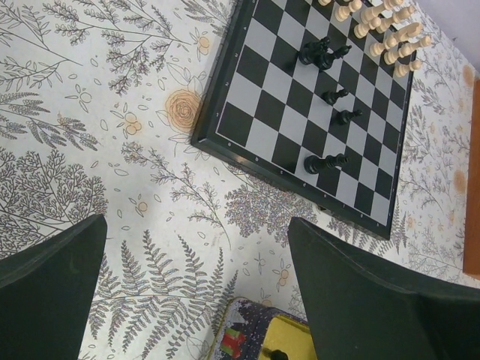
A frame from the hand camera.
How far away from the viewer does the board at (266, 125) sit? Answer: 12.1 in
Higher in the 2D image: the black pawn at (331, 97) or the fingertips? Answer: The black pawn at (331, 97)
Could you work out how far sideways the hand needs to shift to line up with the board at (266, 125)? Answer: Right by 2.4 in
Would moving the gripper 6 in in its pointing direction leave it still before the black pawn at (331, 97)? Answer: Yes
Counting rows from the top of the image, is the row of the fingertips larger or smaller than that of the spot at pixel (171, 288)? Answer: Smaller
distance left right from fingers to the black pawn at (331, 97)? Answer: Right by 5.5 in
